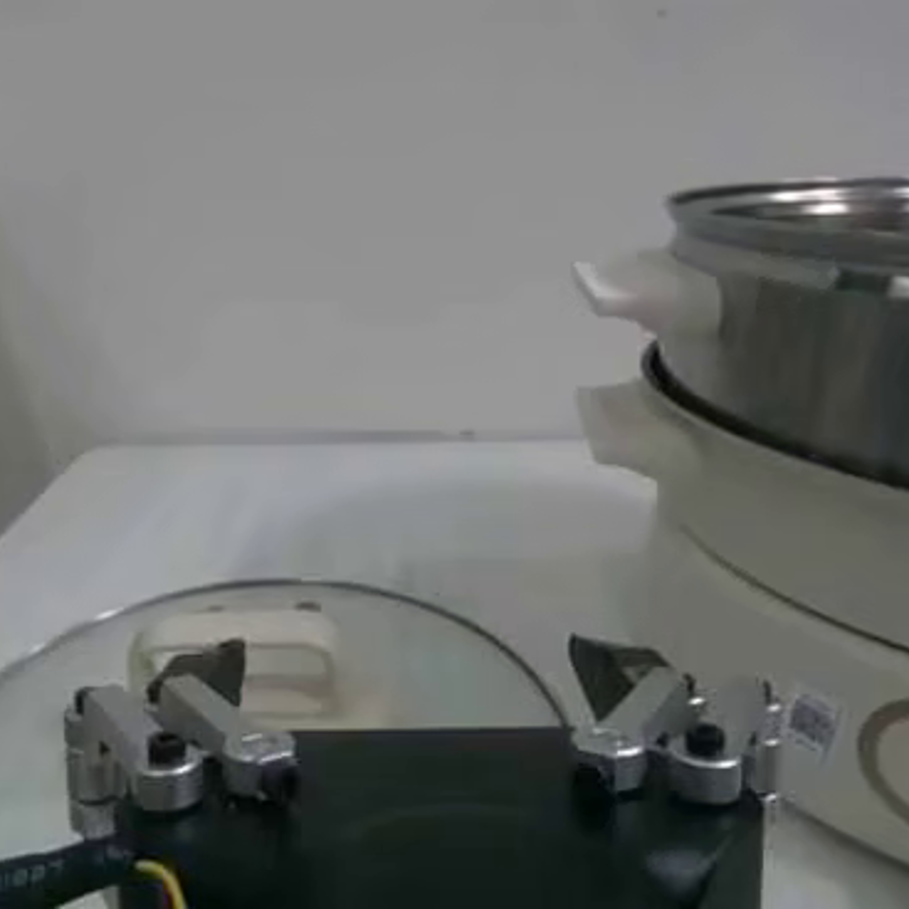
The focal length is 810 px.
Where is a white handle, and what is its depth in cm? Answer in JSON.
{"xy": [643, 287], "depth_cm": 30.1}
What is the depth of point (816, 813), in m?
0.297
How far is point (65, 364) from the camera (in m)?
0.687
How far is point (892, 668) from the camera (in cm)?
26.3
